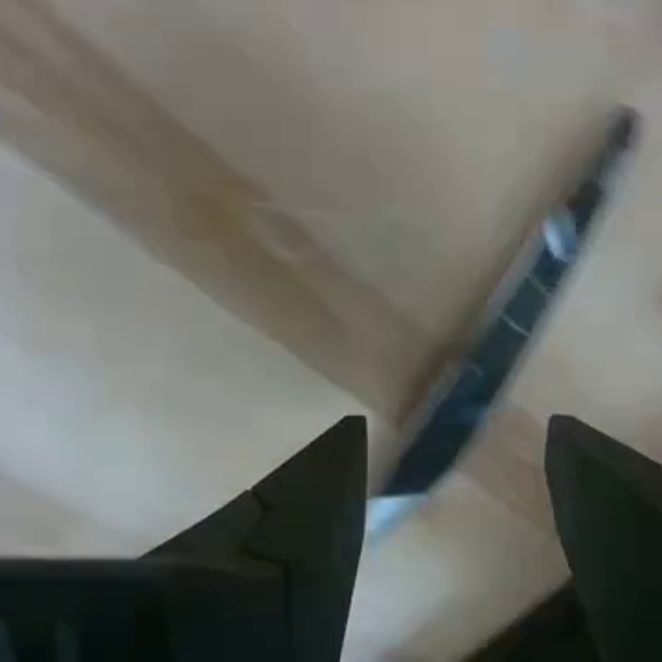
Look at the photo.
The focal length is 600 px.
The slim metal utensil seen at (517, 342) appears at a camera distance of thirteen centimetres.
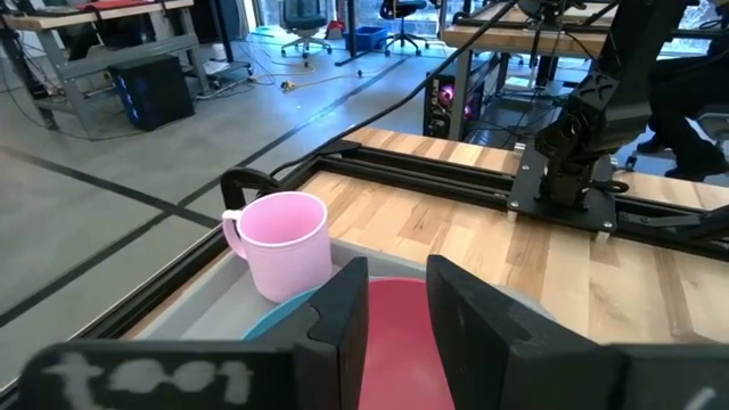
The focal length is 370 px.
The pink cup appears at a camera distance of thirty-two centimetres.
